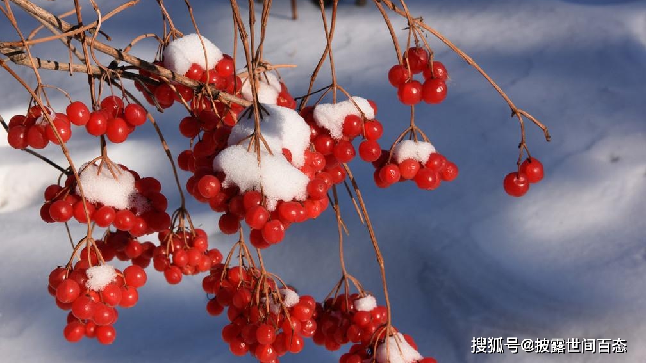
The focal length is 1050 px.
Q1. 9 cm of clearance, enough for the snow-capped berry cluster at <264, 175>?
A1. Yep.

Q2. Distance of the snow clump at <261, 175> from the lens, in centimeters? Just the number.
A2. 38.9

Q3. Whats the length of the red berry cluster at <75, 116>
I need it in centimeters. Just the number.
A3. 5.7

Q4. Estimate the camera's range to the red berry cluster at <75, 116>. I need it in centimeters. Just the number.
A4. 42.2

